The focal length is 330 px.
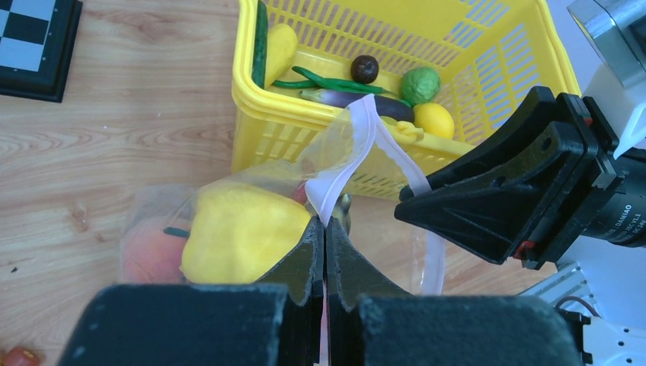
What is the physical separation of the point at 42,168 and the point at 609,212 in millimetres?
511

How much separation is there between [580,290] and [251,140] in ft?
2.50

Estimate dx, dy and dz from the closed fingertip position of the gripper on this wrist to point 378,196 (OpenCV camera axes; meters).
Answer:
(0.079, -0.001, 0.373)

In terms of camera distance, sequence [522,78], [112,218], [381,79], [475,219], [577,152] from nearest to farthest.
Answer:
[577,152]
[475,219]
[112,218]
[522,78]
[381,79]

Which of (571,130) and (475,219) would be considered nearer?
(571,130)

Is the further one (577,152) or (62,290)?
(62,290)

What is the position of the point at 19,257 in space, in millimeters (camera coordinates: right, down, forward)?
(-315, 72, 332)

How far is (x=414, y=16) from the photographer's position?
20.46 inches

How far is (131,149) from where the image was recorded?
1.343 ft

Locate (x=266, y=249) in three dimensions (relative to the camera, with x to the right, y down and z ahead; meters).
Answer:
(-0.041, 0.041, 0.214)

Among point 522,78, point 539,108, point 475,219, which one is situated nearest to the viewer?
point 539,108

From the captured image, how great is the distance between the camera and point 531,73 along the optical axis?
48.9 cm

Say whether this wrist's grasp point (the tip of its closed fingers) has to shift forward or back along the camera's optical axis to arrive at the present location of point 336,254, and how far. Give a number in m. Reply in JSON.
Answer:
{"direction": "back", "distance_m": 0.049}

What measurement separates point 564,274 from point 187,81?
0.80 m

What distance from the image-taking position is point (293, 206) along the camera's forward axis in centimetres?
23.8

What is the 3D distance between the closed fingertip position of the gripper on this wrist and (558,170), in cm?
12.2

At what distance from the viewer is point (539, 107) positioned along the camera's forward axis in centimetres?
18.9

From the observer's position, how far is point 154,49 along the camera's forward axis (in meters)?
0.47

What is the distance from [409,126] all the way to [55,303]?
1.277 feet

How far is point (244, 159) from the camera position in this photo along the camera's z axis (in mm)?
367

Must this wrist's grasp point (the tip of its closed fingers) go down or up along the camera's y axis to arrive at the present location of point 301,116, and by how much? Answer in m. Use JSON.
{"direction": "up", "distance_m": 0.069}

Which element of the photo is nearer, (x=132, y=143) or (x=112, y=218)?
(x=112, y=218)

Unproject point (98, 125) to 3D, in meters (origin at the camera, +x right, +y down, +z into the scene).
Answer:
(-0.284, -0.075, 0.402)

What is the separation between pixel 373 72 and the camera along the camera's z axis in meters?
0.57

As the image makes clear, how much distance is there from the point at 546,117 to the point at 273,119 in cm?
17.8

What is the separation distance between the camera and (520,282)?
62.3 centimetres

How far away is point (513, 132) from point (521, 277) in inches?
21.27
